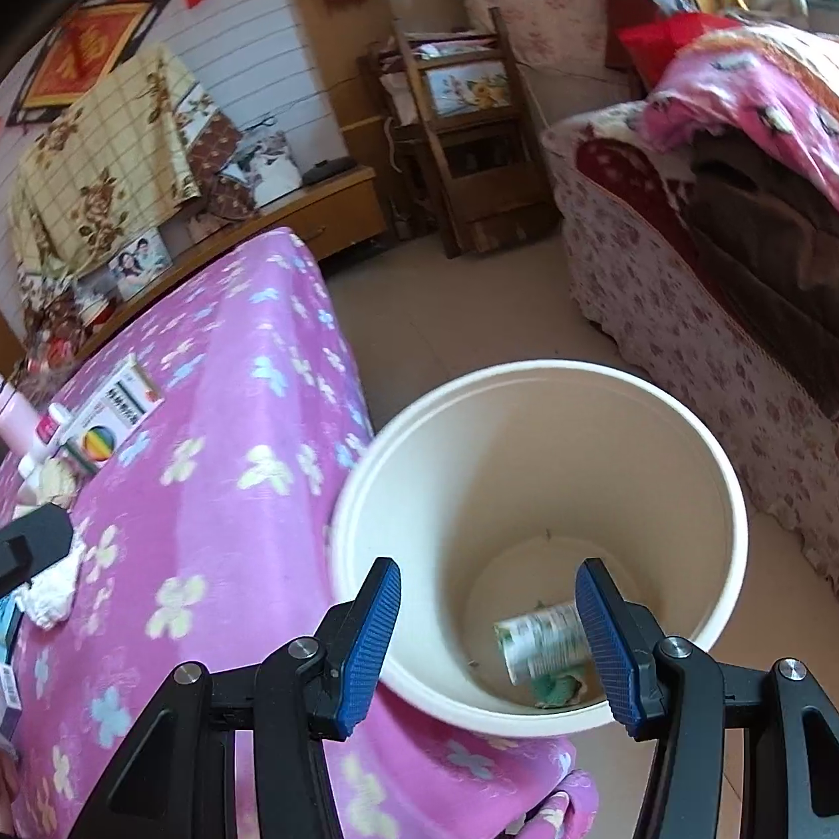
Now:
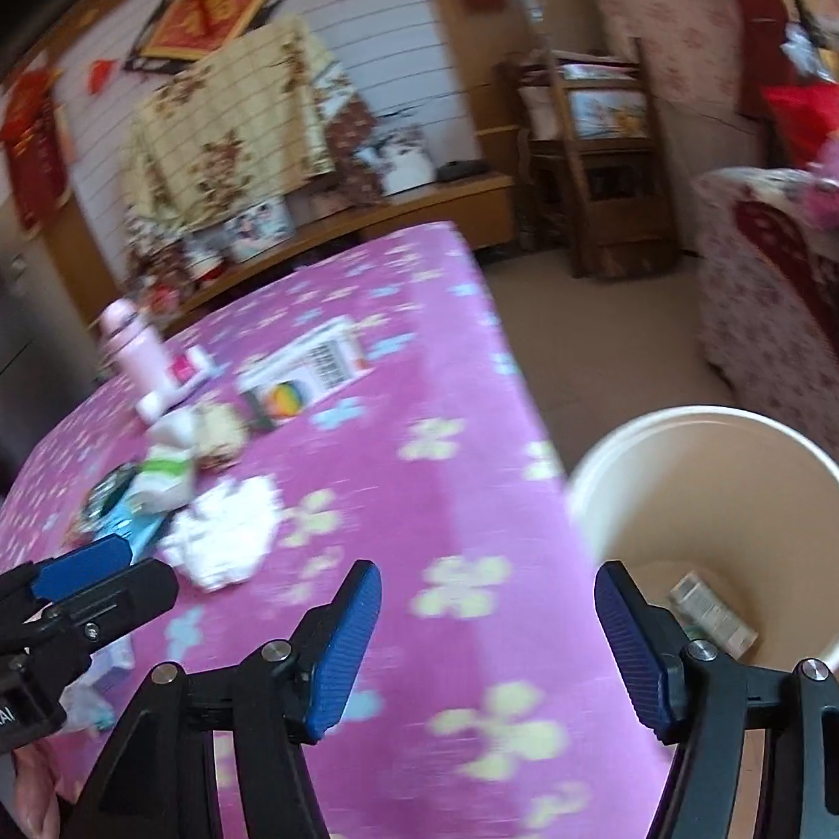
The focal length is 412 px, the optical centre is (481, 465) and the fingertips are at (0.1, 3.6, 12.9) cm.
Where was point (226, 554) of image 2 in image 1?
[47, 595]
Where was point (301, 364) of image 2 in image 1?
[102, 408]
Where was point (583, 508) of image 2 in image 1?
[354, 500]
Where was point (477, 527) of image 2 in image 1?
[191, 547]
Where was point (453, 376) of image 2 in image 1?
[214, 391]
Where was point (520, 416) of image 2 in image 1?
[257, 421]
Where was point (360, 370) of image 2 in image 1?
[154, 402]
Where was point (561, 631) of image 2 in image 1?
[240, 649]
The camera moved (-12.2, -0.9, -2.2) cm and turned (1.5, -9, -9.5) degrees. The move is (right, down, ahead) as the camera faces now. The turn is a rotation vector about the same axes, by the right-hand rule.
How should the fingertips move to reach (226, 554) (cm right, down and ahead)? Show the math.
Same point in image 1: (47, 595)
Lens distortion: too large to triangulate
Estimated depth ~ 20.7 cm
Right of the camera ~ -15.2 cm
Down from the camera ~ 5.3 cm
From the fingertips = (right, down, depth) - fingertips = (-15.2, 5.3, 20.7) - (0.1, 3.6, 12.9) = (-15.3, 1.7, 7.8) cm
Would closing now pinch that exact spot? no
